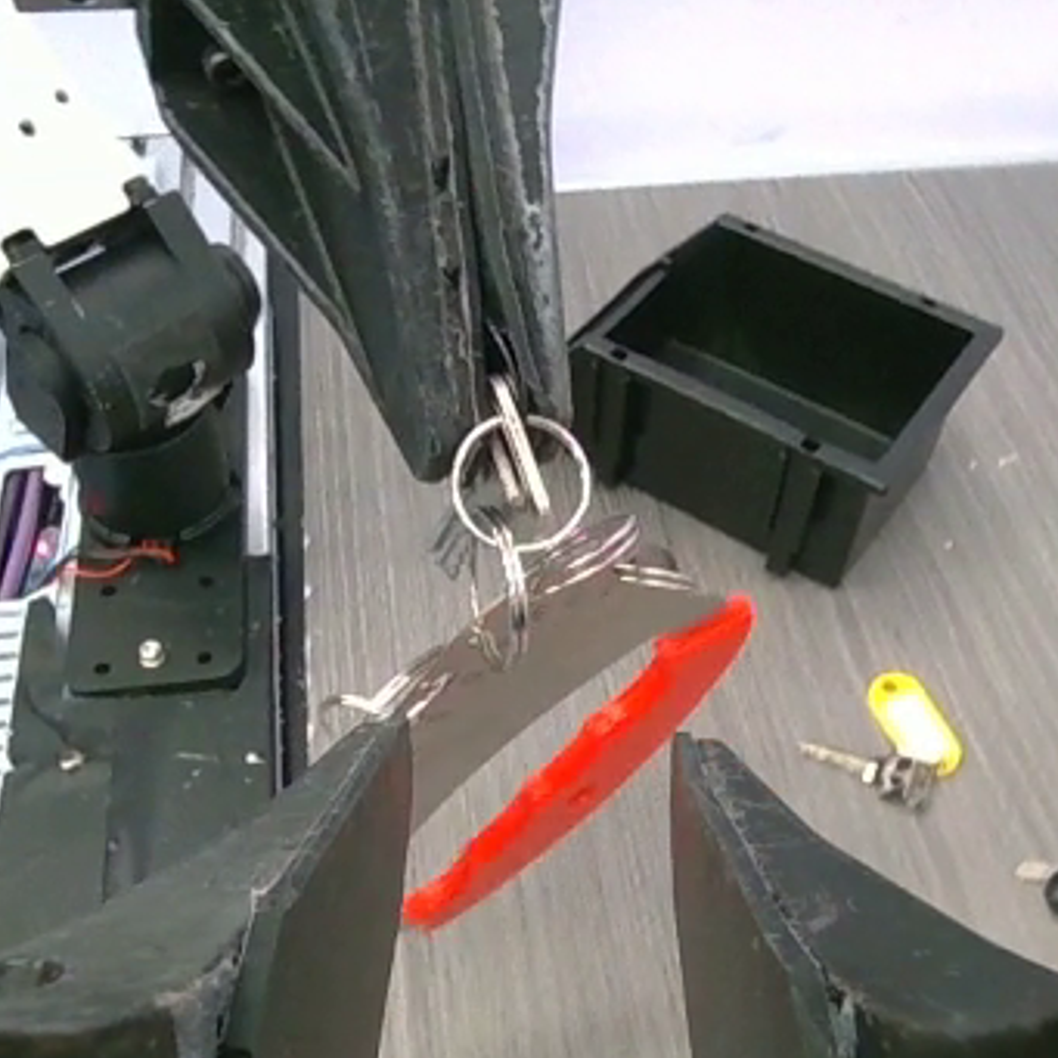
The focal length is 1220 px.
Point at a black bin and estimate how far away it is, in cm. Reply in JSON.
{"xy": [743, 426], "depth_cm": 48.0}
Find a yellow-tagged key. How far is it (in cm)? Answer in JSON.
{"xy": [907, 715], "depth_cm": 48.2}
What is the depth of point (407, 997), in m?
0.411
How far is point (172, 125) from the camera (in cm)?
18.1
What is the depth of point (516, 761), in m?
0.465
